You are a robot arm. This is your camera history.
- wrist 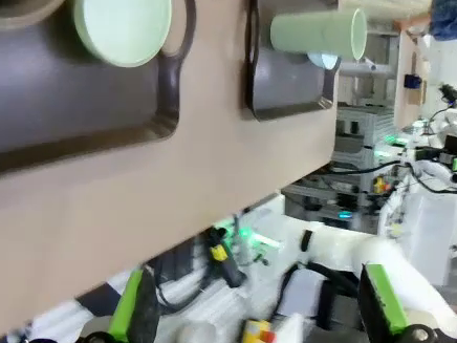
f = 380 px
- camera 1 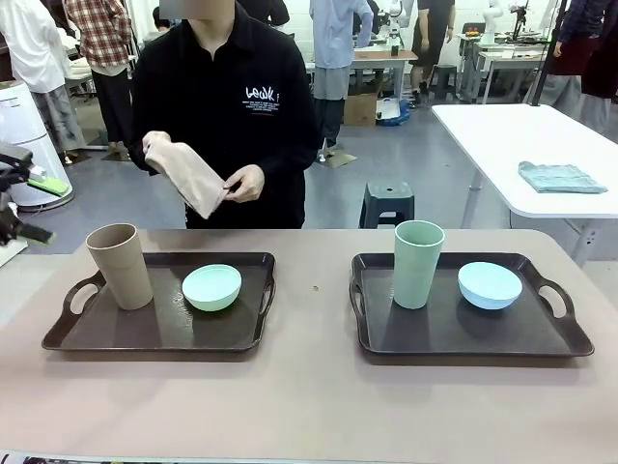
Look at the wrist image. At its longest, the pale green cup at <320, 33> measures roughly 0.177 m.
